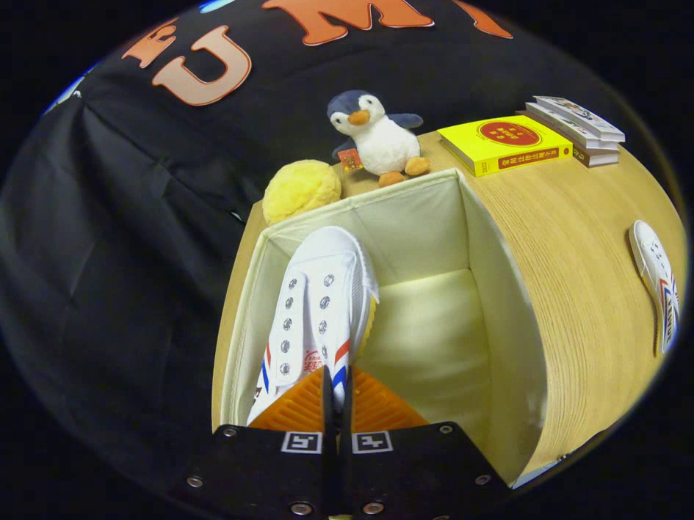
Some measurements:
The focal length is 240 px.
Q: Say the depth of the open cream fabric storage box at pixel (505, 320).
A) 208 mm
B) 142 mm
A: B
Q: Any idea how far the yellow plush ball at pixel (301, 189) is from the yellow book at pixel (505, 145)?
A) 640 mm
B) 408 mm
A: B
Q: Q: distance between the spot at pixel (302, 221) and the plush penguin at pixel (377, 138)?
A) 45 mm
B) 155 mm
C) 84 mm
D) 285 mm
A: D
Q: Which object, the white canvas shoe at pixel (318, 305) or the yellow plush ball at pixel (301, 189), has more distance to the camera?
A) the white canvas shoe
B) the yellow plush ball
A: B
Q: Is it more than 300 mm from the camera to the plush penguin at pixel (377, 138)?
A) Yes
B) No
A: A
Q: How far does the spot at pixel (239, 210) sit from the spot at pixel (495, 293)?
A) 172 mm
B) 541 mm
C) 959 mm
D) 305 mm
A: C
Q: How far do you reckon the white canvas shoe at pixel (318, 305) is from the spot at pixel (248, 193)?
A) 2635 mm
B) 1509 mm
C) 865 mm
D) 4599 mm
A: C
